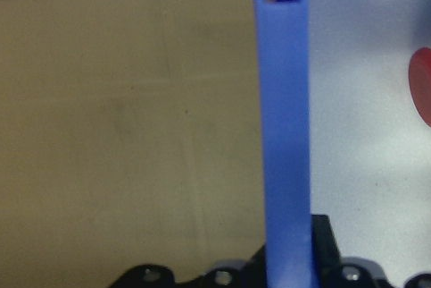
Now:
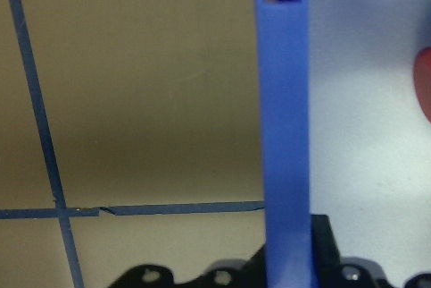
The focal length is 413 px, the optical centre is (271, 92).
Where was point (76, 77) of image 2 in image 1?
out of view
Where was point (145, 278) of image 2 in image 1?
on the gripper
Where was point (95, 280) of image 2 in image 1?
out of view
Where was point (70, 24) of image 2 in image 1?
out of view
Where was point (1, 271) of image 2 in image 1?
out of view
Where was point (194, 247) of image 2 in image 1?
out of view
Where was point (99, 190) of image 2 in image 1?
out of view
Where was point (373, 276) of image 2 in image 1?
on the gripper
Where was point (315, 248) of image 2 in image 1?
on the gripper
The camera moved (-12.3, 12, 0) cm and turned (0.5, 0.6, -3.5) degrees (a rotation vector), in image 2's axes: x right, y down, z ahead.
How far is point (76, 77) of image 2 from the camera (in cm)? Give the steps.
In image 1: out of view, so can't triangulate
Depth ≈ 34.5 cm
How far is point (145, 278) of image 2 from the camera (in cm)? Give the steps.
In image 1: it moves with the camera, so can't triangulate
Depth ≈ 10.9 cm
